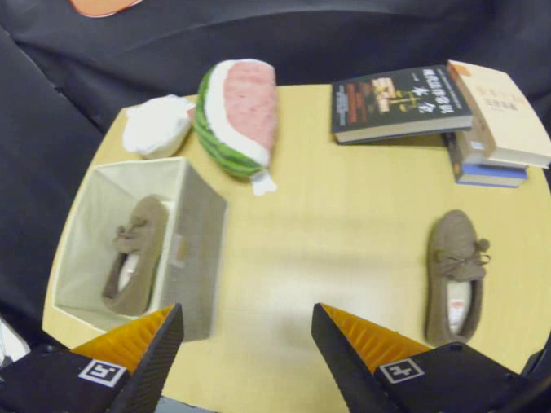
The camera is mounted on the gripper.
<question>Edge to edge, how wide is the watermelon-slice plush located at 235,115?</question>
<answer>Around 14.2cm</answer>
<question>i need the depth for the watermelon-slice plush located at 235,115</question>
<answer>Around 41.2cm</answer>
